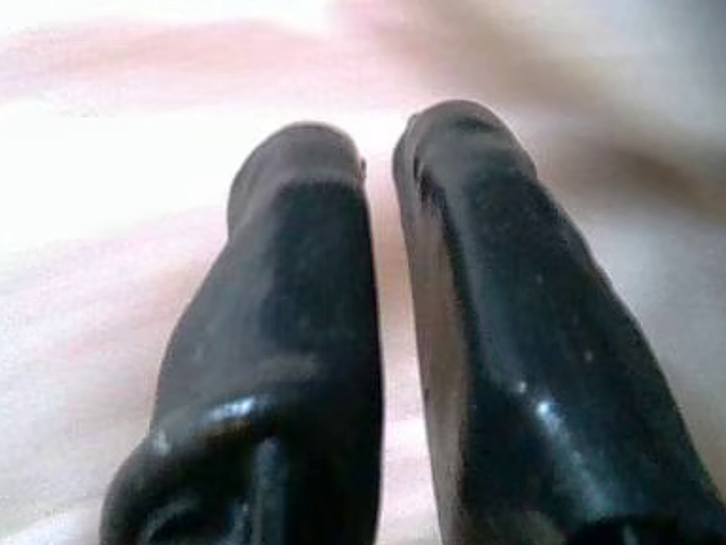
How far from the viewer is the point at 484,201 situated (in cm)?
7.0

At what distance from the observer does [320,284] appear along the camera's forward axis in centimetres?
6.2

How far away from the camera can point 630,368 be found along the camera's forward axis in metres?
0.062

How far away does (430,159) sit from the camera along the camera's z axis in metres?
0.081

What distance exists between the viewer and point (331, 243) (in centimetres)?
6.5

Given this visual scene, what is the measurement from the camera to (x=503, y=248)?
6.4 cm

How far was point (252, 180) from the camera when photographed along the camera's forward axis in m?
0.081
